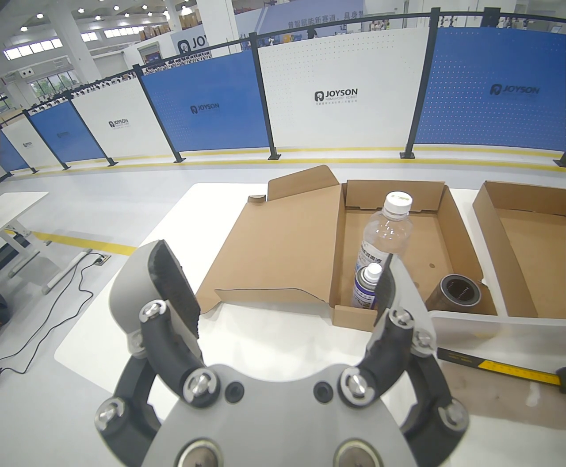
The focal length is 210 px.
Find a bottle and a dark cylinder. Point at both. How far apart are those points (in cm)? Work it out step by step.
Bottle: pixel (388, 229), depth: about 27.2 cm
Dark cylinder: pixel (457, 292), depth: about 29.1 cm
Offset across the image: about 14.3 cm
Depth offset = 29.1 - 27.2 = 1.9 cm
Total distance = sqrt(offset across the image^2 + depth offset^2) = sqrt(14.3^2 + 1.9^2) = 14.4 cm
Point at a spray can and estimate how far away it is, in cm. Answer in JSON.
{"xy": [366, 277], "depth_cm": 27.8}
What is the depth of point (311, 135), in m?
2.312
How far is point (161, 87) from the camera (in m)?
2.320
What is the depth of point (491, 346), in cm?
28.0
